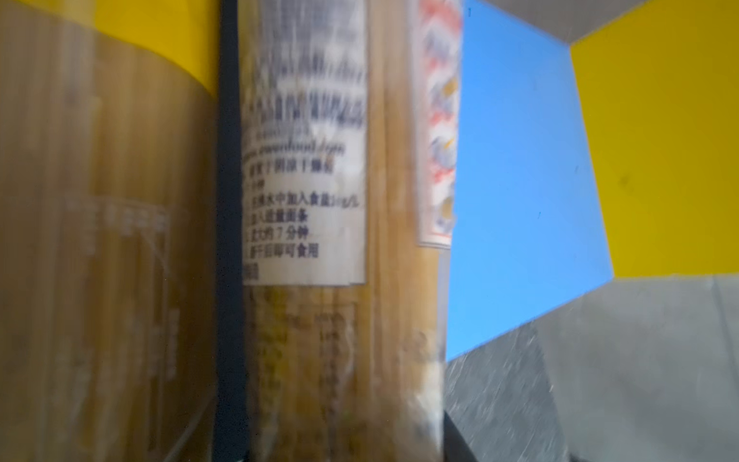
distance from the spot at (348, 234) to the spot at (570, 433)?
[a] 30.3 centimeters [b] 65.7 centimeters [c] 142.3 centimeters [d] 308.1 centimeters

b

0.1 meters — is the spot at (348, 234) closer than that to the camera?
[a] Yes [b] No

a

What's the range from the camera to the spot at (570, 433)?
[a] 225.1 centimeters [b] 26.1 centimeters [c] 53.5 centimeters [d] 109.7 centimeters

c

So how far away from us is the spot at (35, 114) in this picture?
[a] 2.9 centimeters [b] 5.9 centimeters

b

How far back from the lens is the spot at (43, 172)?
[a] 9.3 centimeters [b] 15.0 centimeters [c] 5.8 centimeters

c

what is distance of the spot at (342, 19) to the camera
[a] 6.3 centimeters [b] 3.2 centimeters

a

